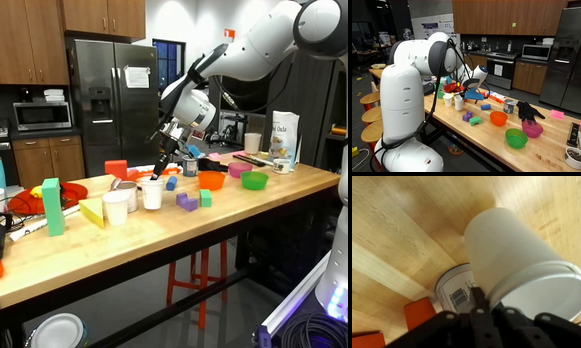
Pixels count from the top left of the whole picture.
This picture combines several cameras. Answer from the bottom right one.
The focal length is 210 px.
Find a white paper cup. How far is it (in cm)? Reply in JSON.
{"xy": [511, 244], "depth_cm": 16.1}
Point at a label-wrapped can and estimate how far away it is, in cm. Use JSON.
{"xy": [453, 287], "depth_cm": 24.6}
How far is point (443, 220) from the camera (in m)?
0.205
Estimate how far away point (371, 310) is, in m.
0.266
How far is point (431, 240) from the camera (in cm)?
21.8
